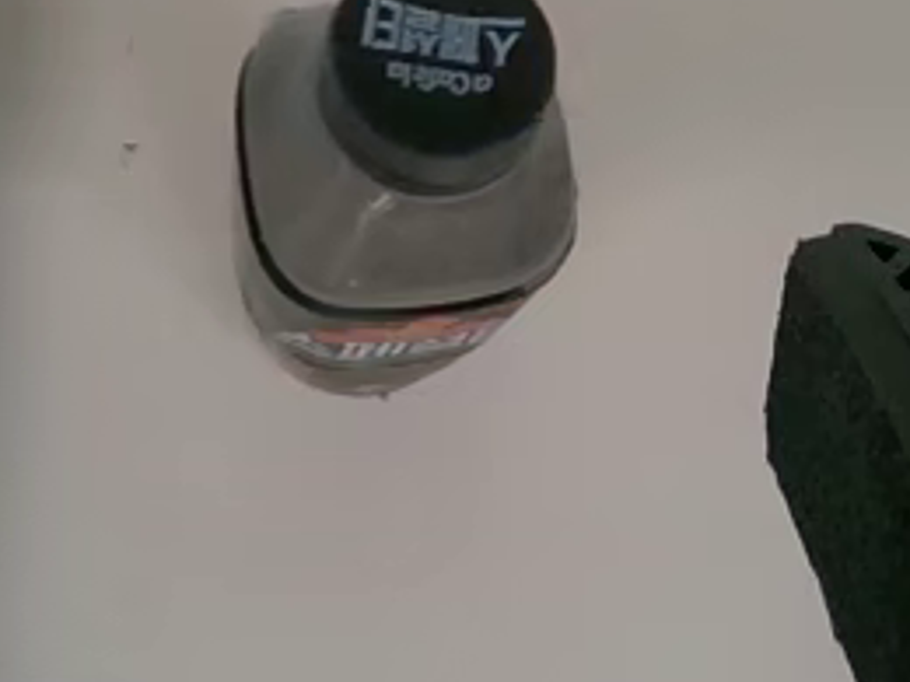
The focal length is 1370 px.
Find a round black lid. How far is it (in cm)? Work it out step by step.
Location: (446, 50)
Edges: (327, 71), (554, 71)
Size in the image = 554 - 327 = 227 px
Actual size ≈ 3.8 cm
Distance from the camera = focal length · actual size / size in the image = 1370 · 3.8 / 227 = 22.9 cm
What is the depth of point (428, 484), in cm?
37.0
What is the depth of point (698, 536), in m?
0.373
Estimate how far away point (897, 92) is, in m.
0.425
